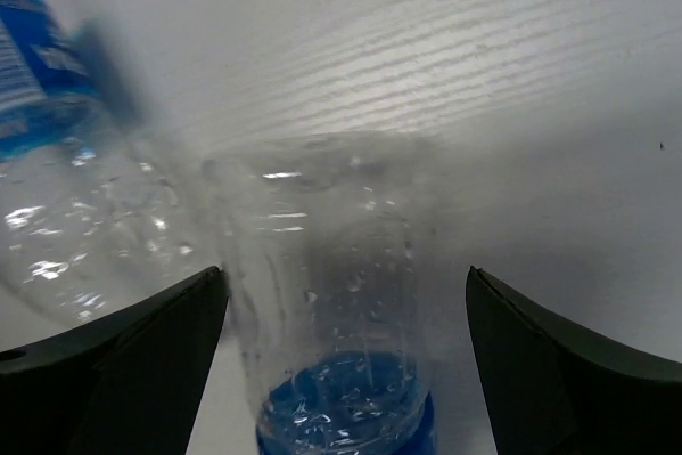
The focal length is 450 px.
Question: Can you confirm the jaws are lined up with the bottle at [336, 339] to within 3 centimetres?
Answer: No

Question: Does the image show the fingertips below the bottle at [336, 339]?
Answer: No.

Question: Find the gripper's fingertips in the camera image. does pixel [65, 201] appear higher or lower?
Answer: Higher.

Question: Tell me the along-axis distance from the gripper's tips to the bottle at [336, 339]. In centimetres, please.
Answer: About 0.6 centimetres.

